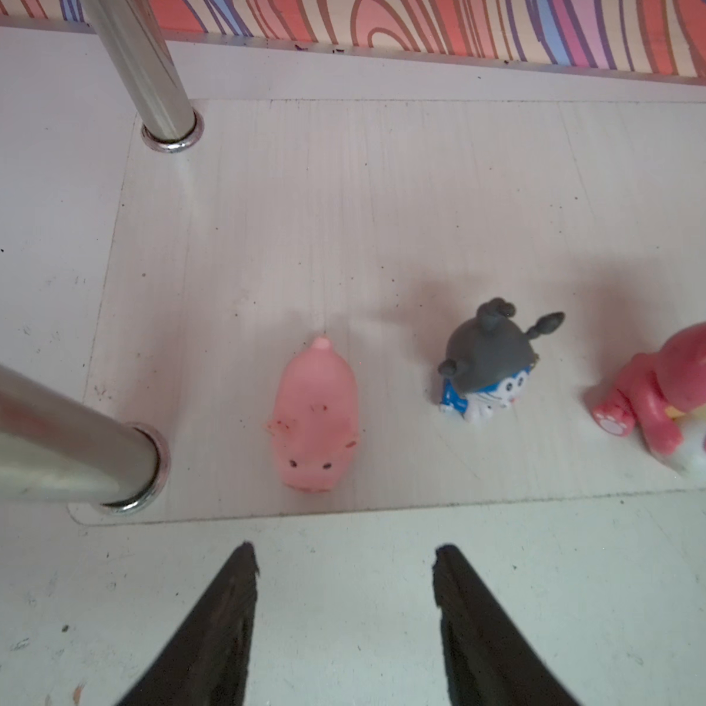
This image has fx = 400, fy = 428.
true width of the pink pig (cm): 3.0
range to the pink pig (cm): 13.4
